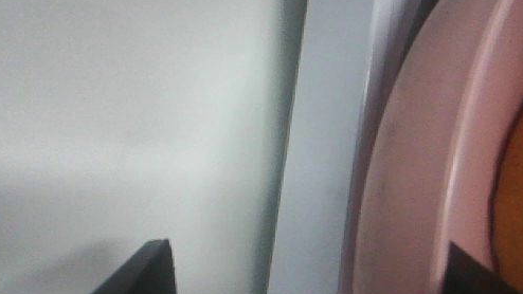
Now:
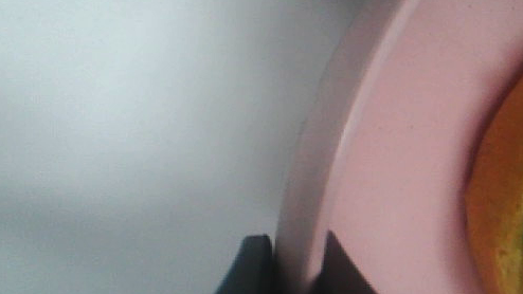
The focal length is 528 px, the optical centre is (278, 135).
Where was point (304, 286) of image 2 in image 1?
on the gripper
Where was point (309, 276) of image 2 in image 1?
on the gripper
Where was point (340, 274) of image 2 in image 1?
on the gripper
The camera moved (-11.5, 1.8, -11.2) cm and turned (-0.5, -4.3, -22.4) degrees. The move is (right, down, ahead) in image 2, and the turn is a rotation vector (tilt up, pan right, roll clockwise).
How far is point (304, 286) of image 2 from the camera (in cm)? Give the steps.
In image 1: it moves with the camera, so can't triangulate
Estimated depth ≈ 9.4 cm
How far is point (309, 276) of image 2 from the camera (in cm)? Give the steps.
In image 1: it moves with the camera, so can't triangulate
Estimated depth ≈ 9.5 cm
